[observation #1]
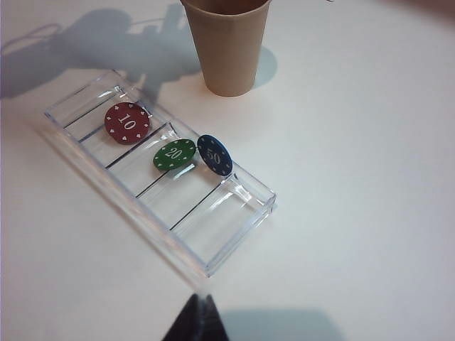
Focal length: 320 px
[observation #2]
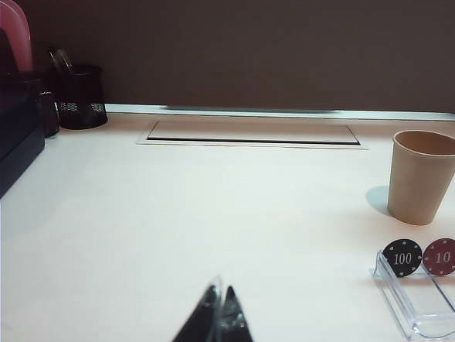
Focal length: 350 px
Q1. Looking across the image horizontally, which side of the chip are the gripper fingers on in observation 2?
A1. left

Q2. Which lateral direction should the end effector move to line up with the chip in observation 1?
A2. left

